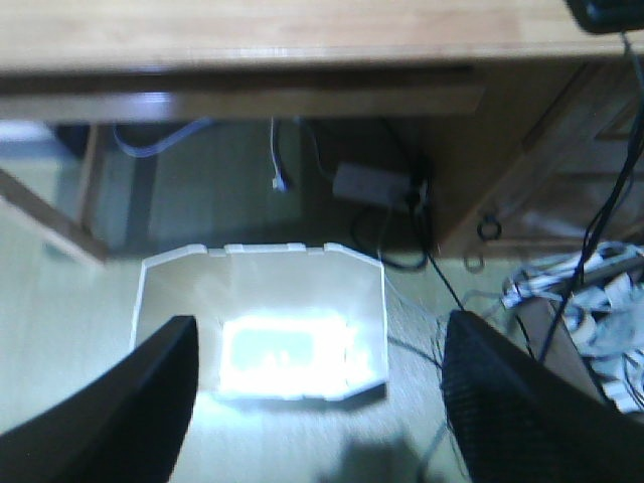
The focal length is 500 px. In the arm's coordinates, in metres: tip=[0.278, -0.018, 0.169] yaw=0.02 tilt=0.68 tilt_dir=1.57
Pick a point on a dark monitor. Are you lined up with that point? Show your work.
Dark monitor: pixel (524, 427)
Spot straight below the gripper: (306, 380)
Offset right in the picture ≈ 0.029 m
Offset up in the picture ≈ -0.015 m
Picture right, in the arm's axes = (cos(yaw), sin(yaw)) = (cos(0.02), sin(0.02)) = (1.000, 0.020)
Picture up, in the arm's axes = (-sin(yaw), cos(yaw)) = (-0.020, 1.000)
Move = offset right × picture right + offset up × picture up = 0.029 × (1.000, 0.020) + (-0.015) × (-0.020, 1.000) = (0.029, -0.014) m
Goal = tip + move = (0.278, -0.018) + (0.029, -0.014) = (0.307, -0.032) m
Distance to move = √(0.029² + (-0.014)²) = 0.032 m
Lined up (within 0.02 m)? 0.032 ≥ 0.02, so no
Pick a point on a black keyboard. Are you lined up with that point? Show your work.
Black keyboard: pixel (598, 15)
Spot straight below the gripper: (306, 380)
Offset right in the picture ≈ 0.237 m
Offset up in the picture ≈ 0.297 m
Picture right, in the arm's axes = (cos(yaw), sin(yaw)) = (cos(0.02), sin(0.02)) = (1.000, 0.020)
Picture up, in the arm's axes = (-sin(yaw), cos(yaw)) = (-0.020, 1.000)
Move = offset right × picture right + offset up × picture up = 0.237 × (1.000, 0.020) + 0.297 × (-0.020, 1.000) = (0.231, 0.302) m
Goal = tip + move = (0.278, -0.018) + (0.231, 0.302) = (0.509, 0.284) m
Distance to move = √(0.231² + 0.302²) = 0.380 m
Lined up (within 0.02 m)? 0.380 ≥ 0.02, so no
